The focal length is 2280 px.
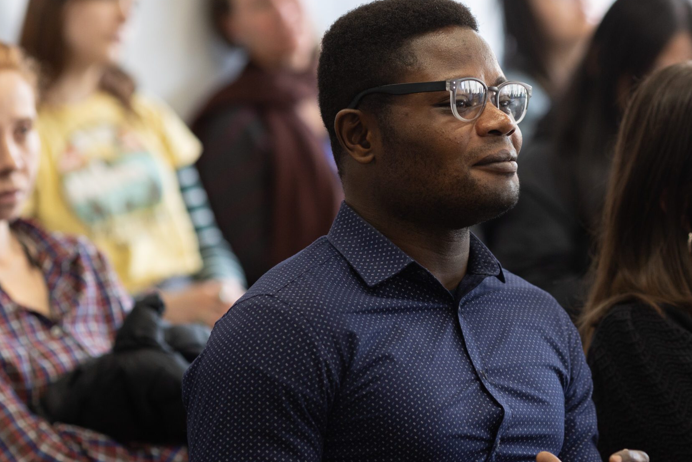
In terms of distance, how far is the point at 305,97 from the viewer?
742 centimetres

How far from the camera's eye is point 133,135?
627 centimetres

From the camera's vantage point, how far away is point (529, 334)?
9.50 ft

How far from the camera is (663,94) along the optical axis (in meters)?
3.55

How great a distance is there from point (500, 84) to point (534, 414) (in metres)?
0.40

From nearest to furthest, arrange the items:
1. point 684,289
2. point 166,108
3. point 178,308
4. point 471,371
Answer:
point 471,371
point 684,289
point 178,308
point 166,108

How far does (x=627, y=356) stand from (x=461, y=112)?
0.78m

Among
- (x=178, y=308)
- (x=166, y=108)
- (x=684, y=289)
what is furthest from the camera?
(x=166, y=108)

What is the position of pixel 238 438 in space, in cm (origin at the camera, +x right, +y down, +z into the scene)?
(-11, 22, 242)

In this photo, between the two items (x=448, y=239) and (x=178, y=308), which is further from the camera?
(x=178, y=308)

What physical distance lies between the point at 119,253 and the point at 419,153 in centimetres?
345

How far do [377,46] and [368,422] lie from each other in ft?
1.58

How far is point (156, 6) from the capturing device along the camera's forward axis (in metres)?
7.08

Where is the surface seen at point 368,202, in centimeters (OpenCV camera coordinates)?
(3, -4, 283)

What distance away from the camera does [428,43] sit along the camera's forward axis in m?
2.73

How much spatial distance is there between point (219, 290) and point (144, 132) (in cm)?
110

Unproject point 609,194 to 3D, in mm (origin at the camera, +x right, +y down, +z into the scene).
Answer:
(428, -59, 3704)

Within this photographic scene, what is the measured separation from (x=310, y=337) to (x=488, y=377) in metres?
0.30

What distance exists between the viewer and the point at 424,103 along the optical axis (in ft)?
8.80

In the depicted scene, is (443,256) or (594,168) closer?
(443,256)

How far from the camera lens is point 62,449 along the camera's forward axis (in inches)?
158

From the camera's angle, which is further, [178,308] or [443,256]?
[178,308]

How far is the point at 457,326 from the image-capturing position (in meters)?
2.76
